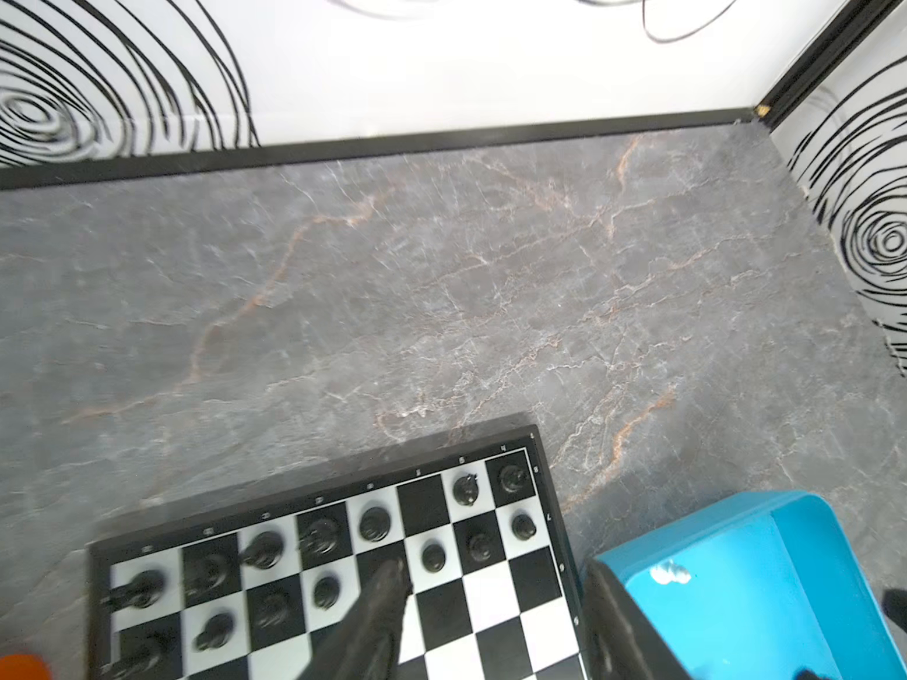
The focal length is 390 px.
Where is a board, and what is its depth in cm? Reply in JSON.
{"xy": [493, 610], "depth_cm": 25.5}
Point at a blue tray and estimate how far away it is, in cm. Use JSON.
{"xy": [773, 610], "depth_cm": 30.7}
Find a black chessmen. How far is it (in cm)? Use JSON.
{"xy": [263, 552], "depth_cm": 23.5}
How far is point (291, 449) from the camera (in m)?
0.275
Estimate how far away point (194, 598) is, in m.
0.226
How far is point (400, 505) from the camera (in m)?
0.262
